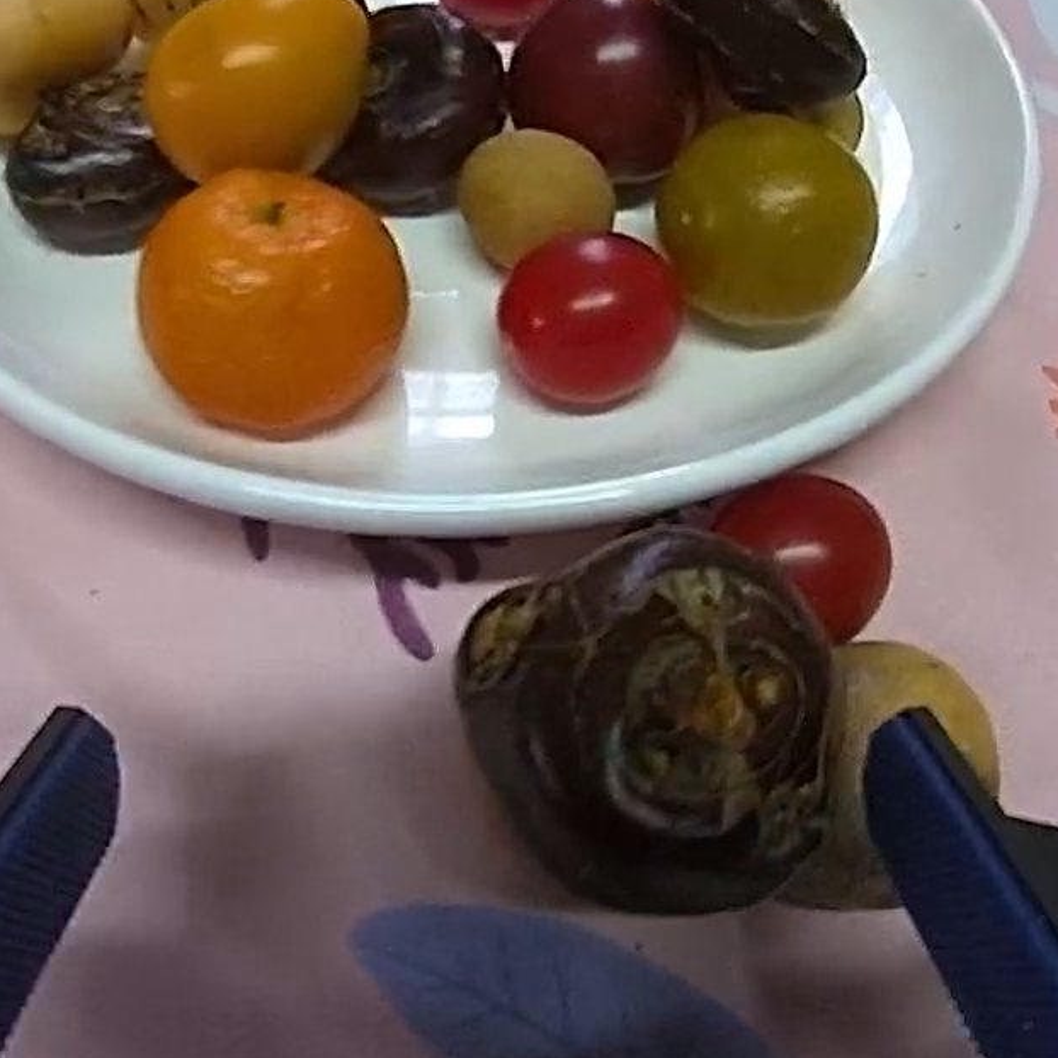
<question>If the dark brown fruit at (652, 698)'s image x-coordinate (increasing rightward) were mistakenly reported using the orange fruit at (274, 290)'s, would the value be too large or too small?</question>
<answer>too small</answer>
<question>Does moving the orange fruit at (274, 290) a short way to the left in the image take it farther from the dark brown fruit at (652, 698)?</question>
<answer>yes</answer>
